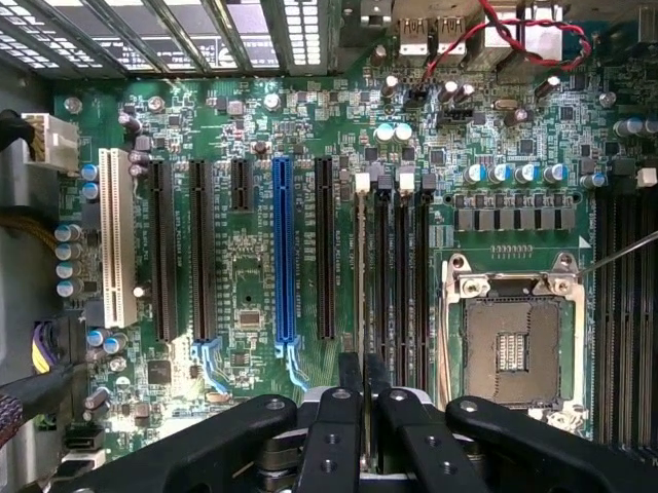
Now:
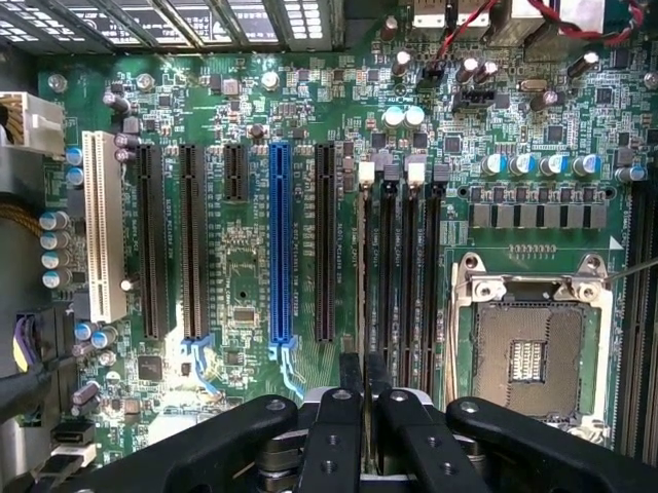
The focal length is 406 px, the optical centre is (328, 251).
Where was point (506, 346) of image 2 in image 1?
[492, 339]
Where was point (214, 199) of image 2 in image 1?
[220, 210]
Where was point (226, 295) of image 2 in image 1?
[233, 299]
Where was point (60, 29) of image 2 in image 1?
[81, 56]
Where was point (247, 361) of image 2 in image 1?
[253, 361]
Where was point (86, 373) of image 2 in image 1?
[97, 379]
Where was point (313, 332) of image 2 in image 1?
[315, 332]
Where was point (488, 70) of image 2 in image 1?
[466, 91]
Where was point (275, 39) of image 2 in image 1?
[276, 65]
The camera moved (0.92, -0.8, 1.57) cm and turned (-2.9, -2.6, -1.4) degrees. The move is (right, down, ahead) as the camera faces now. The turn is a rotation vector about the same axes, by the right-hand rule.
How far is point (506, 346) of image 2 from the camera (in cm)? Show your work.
Same point in image 1: (492, 339)
Lens distortion: small
Corrected for the turn = (492, 339) rotated by (2.9, 2.6, 1.4) degrees = (510, 323)
Shift in y = 323 - 346 = -23 px
Pixels from centre = 323 - 251 = 72 px
Depth = (focal length * move down - pixels from centre * move ahead) / shift = (406 * (-0.8) - 72 * 1.57) / (-23) = (-324.8 - 113.04) / (-23) = -437.84 / (-23) = 19.0 cm
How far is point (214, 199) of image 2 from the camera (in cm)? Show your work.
Same point in image 1: (220, 210)
Lens distortion: small
Corrected for the turn = (220, 210) rotated by (2.9, 2.6, 1.4) degrees = (240, 187)
Shift in x = 240 - 214 = 26 px
Pixels from centre = 240 - 328 = -88 px
Depth = (focal length * move right - pixels from centre * move ahead) / shift = (406 * 0.92 - (-88) * 1.57) / 26 = (373.52 - (-138.16)) / 26 = 511.68 / 26 = 19.7 cm
